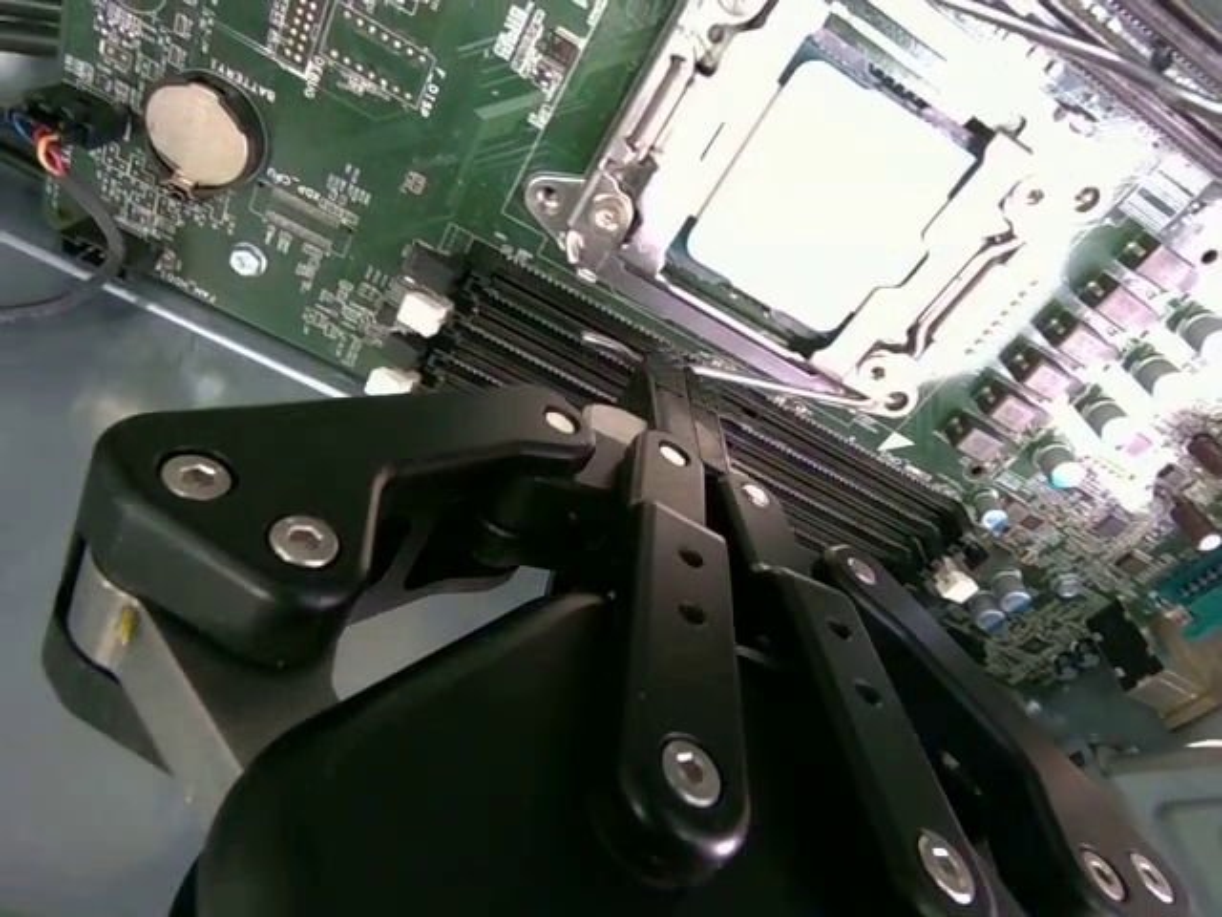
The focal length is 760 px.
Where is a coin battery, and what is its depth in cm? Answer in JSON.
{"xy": [203, 128], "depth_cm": 14.7}
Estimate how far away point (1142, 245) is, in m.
0.154
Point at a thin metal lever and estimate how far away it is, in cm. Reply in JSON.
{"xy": [764, 379], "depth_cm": 17.9}
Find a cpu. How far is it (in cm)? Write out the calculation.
Position in the image: (841, 191)
Edges: (768, 302), (895, 105)
Apparent size = √((895 − 768)² + (302 − 105)²) = 234 px
True size ≈ 4.3 cm
Distance = focal length × true size / apparent size = 760 × 4.3 / 234 = 14.0 cm
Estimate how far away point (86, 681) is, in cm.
7.7
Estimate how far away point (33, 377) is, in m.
0.143
